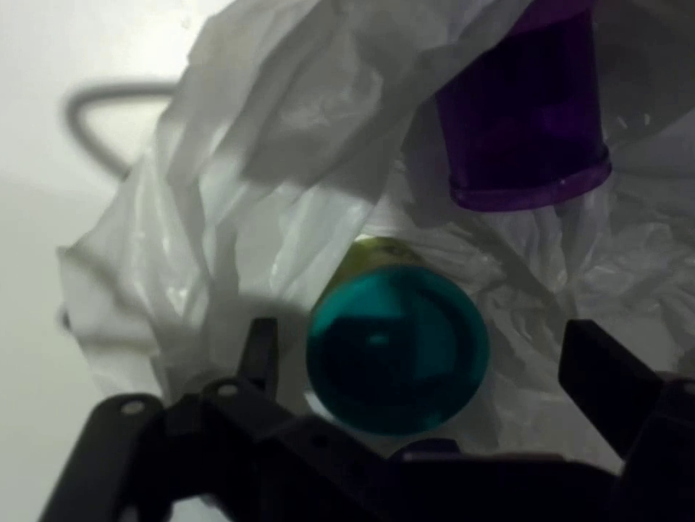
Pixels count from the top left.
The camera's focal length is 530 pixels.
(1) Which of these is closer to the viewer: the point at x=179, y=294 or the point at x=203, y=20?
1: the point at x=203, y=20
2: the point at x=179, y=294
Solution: 2
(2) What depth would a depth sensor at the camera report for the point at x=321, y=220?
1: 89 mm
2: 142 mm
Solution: 2
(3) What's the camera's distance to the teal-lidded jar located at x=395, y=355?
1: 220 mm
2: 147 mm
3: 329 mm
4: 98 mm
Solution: 2
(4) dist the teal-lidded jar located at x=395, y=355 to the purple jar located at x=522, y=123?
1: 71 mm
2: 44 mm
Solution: 1
